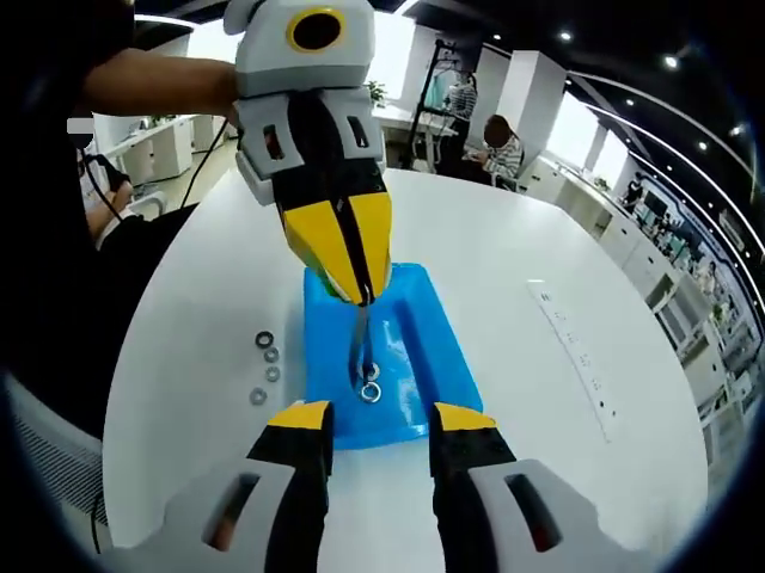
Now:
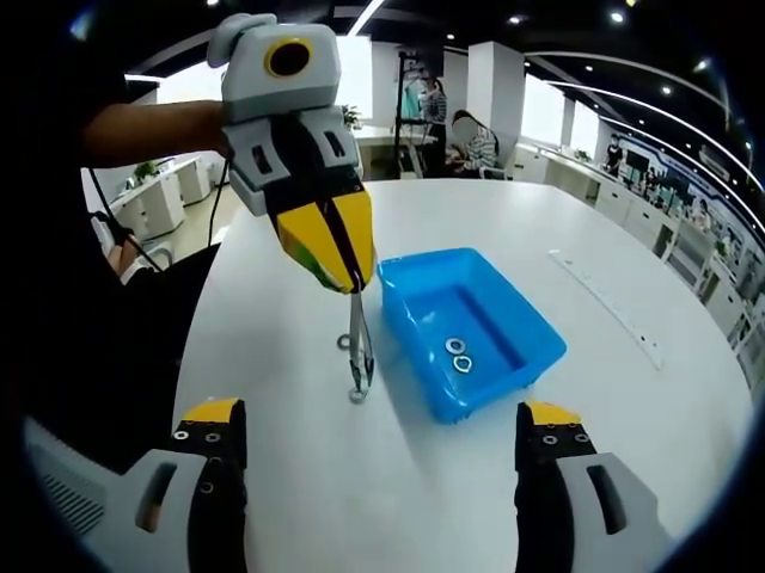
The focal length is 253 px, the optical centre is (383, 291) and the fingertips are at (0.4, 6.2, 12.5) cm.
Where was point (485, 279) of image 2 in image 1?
[425, 304]
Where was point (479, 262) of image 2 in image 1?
[424, 283]
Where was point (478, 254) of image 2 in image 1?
[426, 274]
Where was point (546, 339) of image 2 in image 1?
[464, 385]
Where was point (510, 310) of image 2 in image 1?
[440, 347]
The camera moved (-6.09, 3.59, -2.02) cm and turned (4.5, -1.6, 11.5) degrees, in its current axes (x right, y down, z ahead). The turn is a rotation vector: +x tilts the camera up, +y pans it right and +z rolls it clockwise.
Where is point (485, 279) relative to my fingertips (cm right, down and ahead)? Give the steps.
Match in image 1: (425, 304)
Lens distortion: too large to triangulate
Depth by eye ≈ 26.5 cm
Right of the camera ≈ 11.4 cm
Down from the camera ≈ -1.3 cm
Offset = (right, down, depth) - fingertips = (11.4, -1.3, 26.5) - (0.4, 6.2, 12.5) = (11.0, -7.5, 14.0) cm
Would the fingertips close on that exact spot? no
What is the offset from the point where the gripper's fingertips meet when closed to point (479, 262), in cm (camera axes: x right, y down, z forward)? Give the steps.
Match in image 1: (424, 283)
Lens distortion: too large to triangulate
Depth by eye ≈ 27.1 cm
Right of the camera ≈ 10.9 cm
Down from the camera ≈ -3.4 cm
Offset = (right, down, depth) - fingertips = (10.9, -3.4, 27.1) - (0.4, 6.2, 12.5) = (10.5, -9.6, 14.6) cm
Would the fingertips close on that exact spot? no
